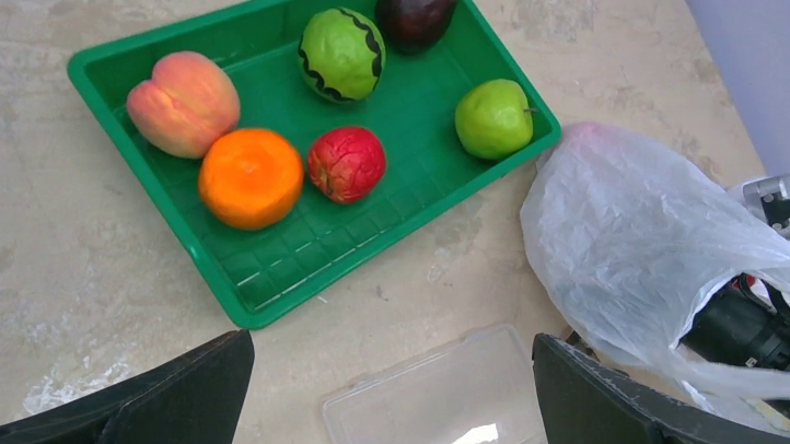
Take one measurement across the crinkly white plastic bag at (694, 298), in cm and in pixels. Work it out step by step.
Physical size ≈ 12.8 cm
Endpoints: (648, 369), (750, 213)
Size in pixels = √((750 - 648)² + (369 - 213)²) = 186 px
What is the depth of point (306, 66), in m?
0.417
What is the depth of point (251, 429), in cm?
37.4
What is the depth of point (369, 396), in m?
0.412
